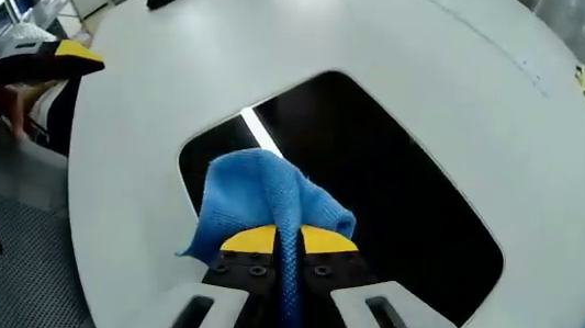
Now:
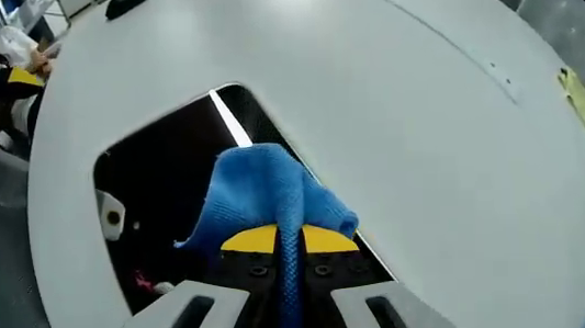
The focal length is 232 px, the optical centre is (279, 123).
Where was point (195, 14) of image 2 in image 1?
[256, 6]
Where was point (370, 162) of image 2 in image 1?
[455, 142]
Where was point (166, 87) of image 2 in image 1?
[248, 73]
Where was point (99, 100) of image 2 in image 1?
[160, 87]
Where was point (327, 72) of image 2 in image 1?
[404, 65]
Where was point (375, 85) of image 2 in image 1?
[444, 77]
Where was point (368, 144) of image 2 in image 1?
[450, 127]
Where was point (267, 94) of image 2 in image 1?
[360, 82]
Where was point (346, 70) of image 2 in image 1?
[418, 64]
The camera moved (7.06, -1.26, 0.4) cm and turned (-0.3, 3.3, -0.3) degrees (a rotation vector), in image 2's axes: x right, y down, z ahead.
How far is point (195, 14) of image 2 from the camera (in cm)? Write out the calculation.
Same point in image 1: (256, 6)
Lens distortion: too large to triangulate
Estimated depth ≈ 29.3 cm
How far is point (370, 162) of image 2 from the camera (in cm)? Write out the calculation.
Same point in image 1: (455, 142)
Lens distortion: too large to triangulate
Estimated depth ≈ 15.5 cm
